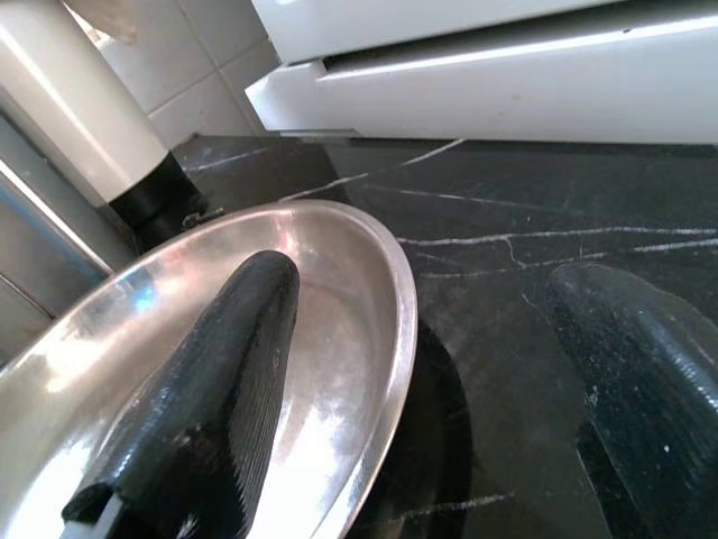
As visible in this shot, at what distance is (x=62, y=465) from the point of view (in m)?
0.178

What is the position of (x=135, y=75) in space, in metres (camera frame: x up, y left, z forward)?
(0.208, 0.254, 0.505)

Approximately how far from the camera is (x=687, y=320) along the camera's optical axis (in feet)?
0.224

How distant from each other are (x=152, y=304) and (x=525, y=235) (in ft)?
0.573

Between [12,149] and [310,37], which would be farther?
[310,37]

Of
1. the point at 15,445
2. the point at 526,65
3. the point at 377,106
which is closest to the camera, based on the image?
the point at 15,445

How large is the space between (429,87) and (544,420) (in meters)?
0.234

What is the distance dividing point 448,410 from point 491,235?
0.079 metres

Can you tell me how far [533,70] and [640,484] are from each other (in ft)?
0.736

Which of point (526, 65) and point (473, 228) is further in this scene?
point (526, 65)

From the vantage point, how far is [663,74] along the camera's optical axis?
0.201 metres

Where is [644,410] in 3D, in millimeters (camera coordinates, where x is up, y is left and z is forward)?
(-22, -42, 67)

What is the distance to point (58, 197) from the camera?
26.9cm

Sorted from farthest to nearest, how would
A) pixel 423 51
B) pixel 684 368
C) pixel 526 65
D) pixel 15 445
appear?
pixel 423 51 > pixel 526 65 > pixel 15 445 > pixel 684 368

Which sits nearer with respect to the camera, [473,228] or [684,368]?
[684,368]

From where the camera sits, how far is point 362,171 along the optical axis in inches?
10.53

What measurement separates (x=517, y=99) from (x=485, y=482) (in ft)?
0.699

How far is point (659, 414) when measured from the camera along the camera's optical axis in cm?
6.4

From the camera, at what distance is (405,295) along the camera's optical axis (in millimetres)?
141

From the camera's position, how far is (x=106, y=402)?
0.197 metres

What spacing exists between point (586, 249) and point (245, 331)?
5.21 inches

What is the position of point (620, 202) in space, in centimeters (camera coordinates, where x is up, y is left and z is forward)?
(2.2, -9.7, 17.0)

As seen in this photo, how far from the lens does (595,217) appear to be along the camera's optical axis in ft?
0.556
